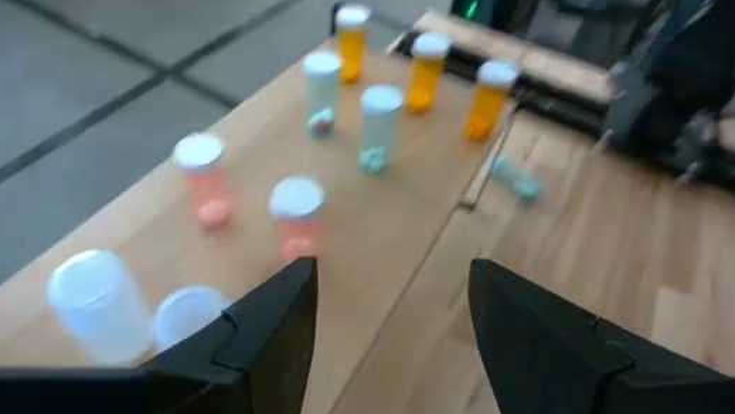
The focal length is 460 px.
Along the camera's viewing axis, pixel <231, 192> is 12.4in out.
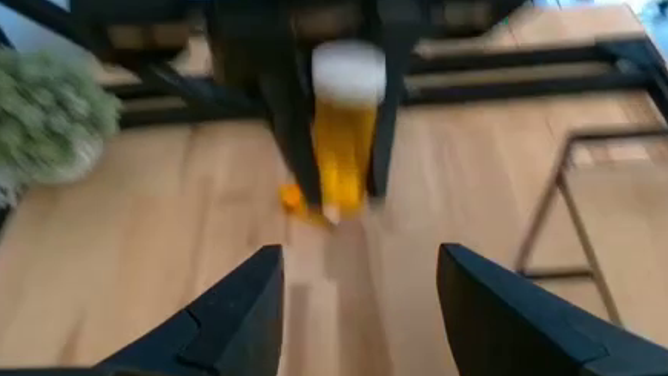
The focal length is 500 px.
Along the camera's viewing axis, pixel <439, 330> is 16.6in out.
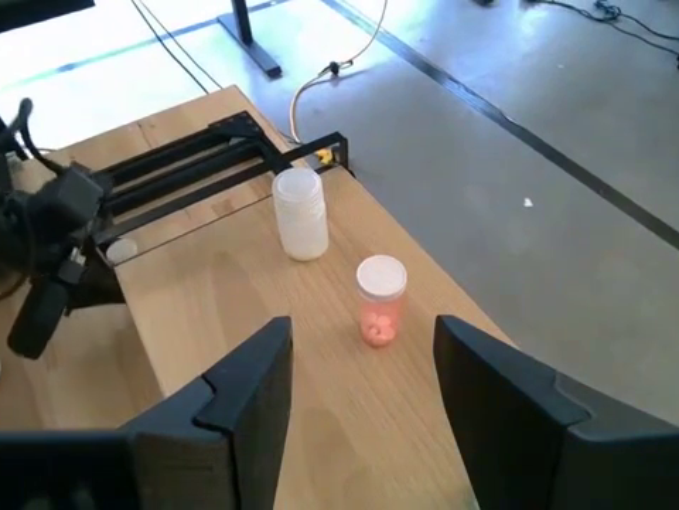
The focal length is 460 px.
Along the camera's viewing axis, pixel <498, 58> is 91.3in out.
